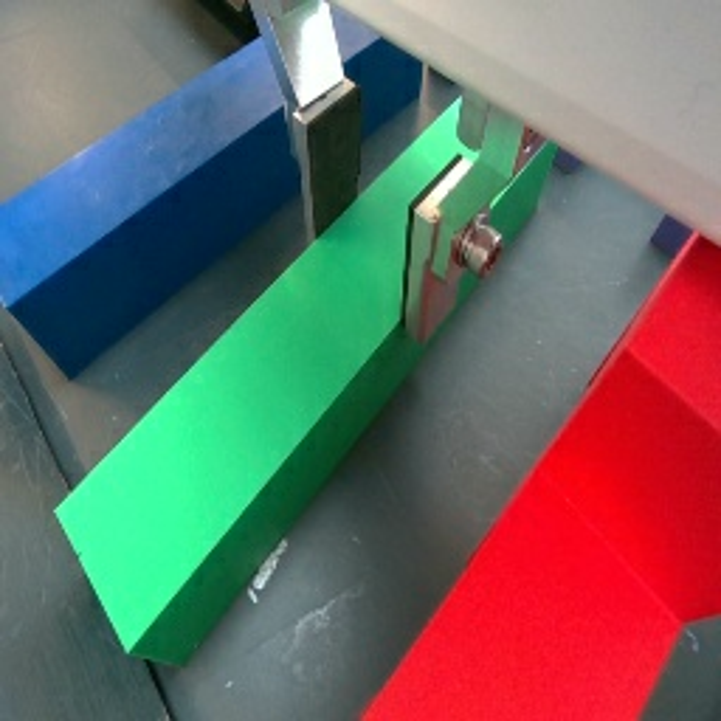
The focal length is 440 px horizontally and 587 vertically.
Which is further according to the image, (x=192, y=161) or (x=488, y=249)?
(x=192, y=161)

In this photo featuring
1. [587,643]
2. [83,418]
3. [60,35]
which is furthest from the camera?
[60,35]

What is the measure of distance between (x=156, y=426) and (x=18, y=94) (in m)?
0.209

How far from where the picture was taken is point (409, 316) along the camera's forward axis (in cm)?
14.8

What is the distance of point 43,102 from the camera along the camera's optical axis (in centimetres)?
24.2

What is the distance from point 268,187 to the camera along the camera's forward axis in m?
0.195

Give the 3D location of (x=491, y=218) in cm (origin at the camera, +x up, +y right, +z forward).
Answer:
(4.3, 5.5, 17.5)

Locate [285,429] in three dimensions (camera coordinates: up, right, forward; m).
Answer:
(-0.016, -0.021, 0.137)

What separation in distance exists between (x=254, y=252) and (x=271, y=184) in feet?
0.078

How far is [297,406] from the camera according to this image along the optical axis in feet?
0.458

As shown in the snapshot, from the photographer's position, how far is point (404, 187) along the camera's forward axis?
0.572 ft

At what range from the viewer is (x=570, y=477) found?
0.262 ft

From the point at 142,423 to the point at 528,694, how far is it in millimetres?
121

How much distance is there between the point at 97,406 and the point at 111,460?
0.040 m

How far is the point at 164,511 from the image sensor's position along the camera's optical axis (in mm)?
129

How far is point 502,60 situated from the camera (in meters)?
0.066

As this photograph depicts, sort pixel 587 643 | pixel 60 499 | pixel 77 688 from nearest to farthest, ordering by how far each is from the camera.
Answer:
pixel 587 643
pixel 77 688
pixel 60 499

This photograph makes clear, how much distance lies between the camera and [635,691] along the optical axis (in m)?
0.070

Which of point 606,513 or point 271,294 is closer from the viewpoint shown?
point 606,513

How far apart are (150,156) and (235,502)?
0.107 m

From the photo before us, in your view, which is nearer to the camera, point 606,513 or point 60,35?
point 606,513

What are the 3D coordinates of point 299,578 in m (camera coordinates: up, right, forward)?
(-0.053, -0.017, 0.142)

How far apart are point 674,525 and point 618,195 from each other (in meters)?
0.180
